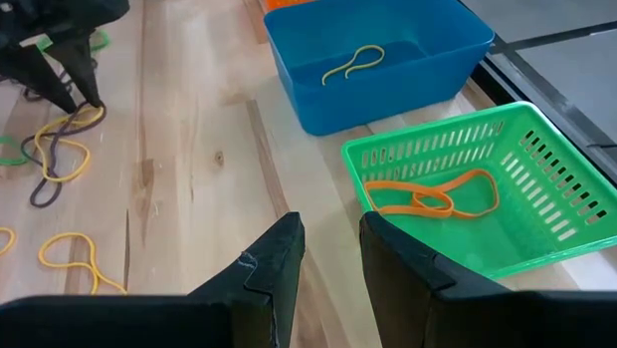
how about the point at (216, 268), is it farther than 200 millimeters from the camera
Yes
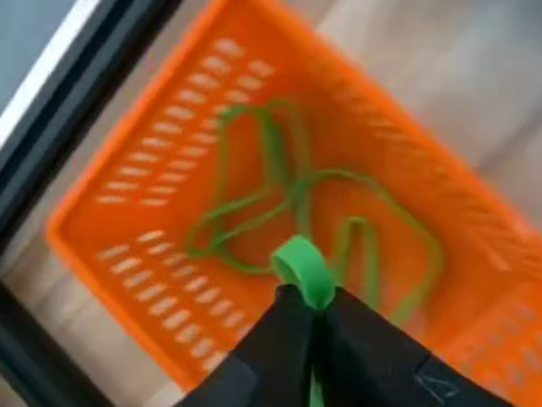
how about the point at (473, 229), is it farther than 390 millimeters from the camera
No
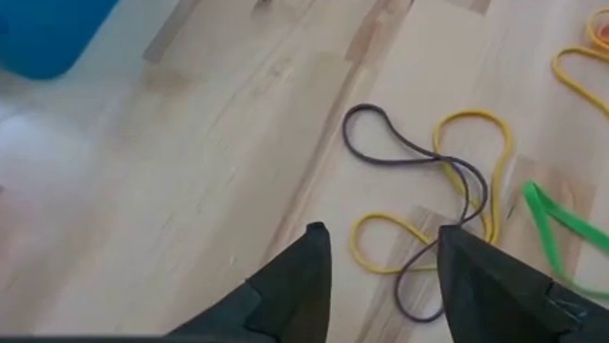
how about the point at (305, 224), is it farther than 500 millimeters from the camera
No
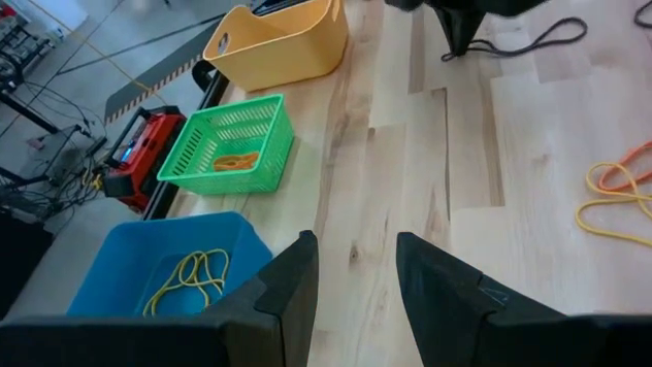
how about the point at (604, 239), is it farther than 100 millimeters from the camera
Yes
